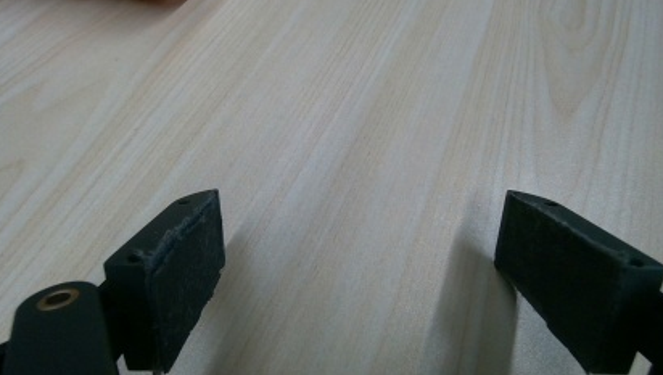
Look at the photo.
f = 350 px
* **farther from lens, pixel <218, 269> or pixel <221, 190>:** Pixel <221, 190>.
* **pixel <509, 330> depth value:** 3.8 inches.
* **point-to-point distance pixel <509, 330>–pixel <221, 190>:** 3.8 inches.
* **range to pixel <536, 47>:** 5.8 inches.
* **pixel <330, 248> depth estimate:** 4.2 inches.
* **pixel <31, 267> range from camera:** 4.0 inches.
* **pixel <218, 269> to pixel <31, 267> dist:** 2.3 inches.
* **sensor-to-pixel <522, 79> distance:** 5.5 inches.
